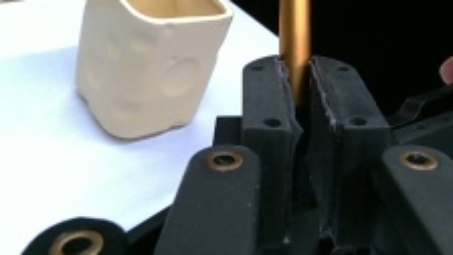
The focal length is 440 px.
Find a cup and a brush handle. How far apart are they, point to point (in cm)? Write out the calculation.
Cup: pixel (154, 1), depth ≈ 34.8 cm
Brush handle: pixel (294, 17), depth ≈ 11.1 cm
Offset across the image ≈ 11.0 cm
Depth offset = 34.8 - 11.1 = 23.7 cm
Total distance = sqrt(offset across the image^2 + depth offset^2) = sqrt(11.0^2 + 23.7^2) = 26.1 cm
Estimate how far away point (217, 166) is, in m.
0.072
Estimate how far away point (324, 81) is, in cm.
9.7
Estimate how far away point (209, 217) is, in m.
0.061
